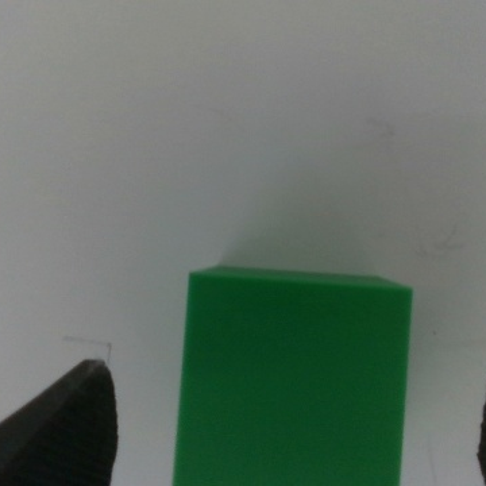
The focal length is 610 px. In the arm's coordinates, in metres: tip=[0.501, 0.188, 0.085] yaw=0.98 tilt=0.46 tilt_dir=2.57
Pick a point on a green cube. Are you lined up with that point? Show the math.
Green cube: pixel (294, 375)
Where the gripper would land: (292, 401)
Offset right in the image ≈ 0.000 m
Offset up in the image ≈ 0.005 m
Image right, in the arm's axes = (cos(yaw), sin(yaw)) = (cos(0.98), sin(0.98)) = (0.557, 0.830)
Image up, in the arm's axes = (-sin(yaw), cos(yaw)) = (-0.830, 0.557)
Move = offset right × image right + offset up × image up = 0.000 × (0.557, 0.830) + 0.005 × (-0.830, 0.557) = (-0.004, 0.003) m
Target = tip + move = (0.501, 0.188) + (-0.004, 0.003) = (0.497, 0.191) m
Distance to move = √((-0.004)² + 0.003²) = 0.005 m
Lined up (within 0.02 m)? 0.005 < 0.02, so yes
